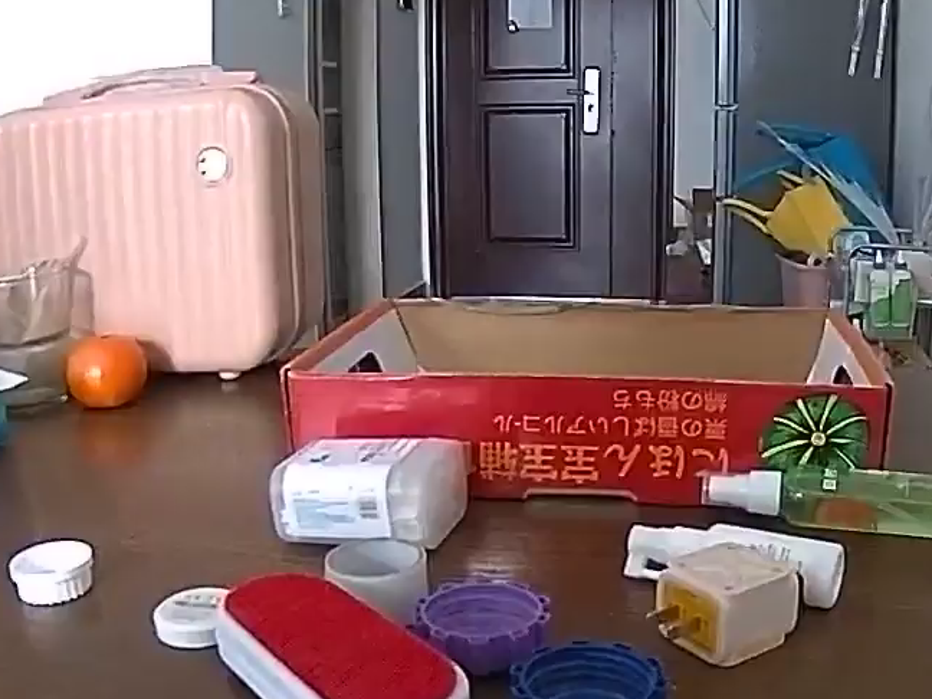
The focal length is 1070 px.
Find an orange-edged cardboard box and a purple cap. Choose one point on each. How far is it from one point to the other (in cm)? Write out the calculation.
Orange-edged cardboard box: at (565, 394), depth ≈ 55.2 cm
Purple cap: at (486, 627), depth ≈ 41.3 cm
Difference in the image plane ≈ 10.7 cm
Depth difference = 55.2 − 41.3 = 13.9 cm
Total distance = √(difference in the image plane² + depth difference²) = √(10.7² + 13.9²) = 17.5 cm
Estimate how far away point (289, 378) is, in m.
0.564
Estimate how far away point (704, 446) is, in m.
0.558
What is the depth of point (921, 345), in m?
2.285
